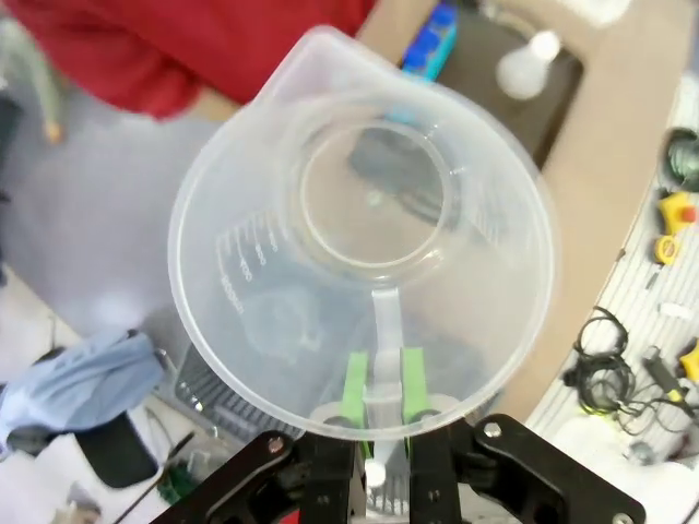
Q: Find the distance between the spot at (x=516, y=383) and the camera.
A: Estimated at 0.65m.
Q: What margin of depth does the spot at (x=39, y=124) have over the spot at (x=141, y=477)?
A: That's about 0.39m.
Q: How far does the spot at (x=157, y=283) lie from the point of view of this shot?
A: Somewhere near 1.70m.
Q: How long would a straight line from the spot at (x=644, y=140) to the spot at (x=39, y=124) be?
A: Looks like 2.74m.
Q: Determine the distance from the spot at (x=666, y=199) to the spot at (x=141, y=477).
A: The distance is about 1.99m.
